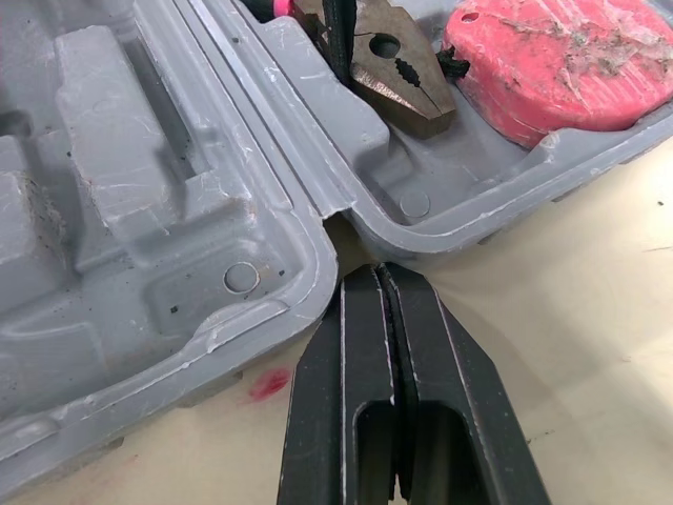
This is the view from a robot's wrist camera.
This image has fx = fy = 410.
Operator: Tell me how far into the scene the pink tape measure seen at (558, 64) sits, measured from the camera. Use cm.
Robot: That's 10.4 centimetres.
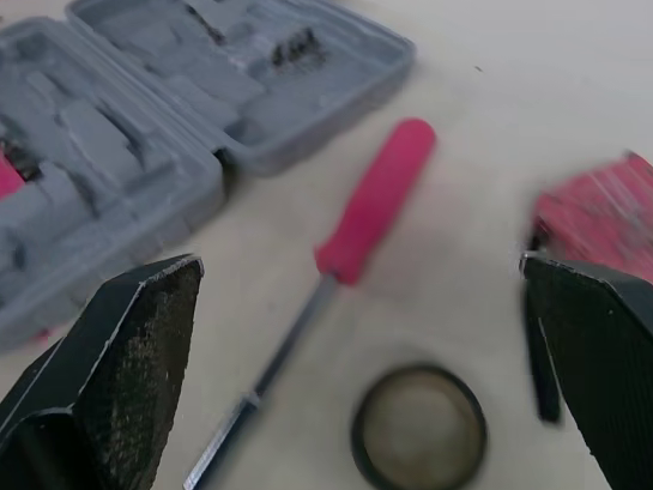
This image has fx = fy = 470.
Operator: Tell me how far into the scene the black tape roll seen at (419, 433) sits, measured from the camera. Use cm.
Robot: That's 15.8 centimetres.
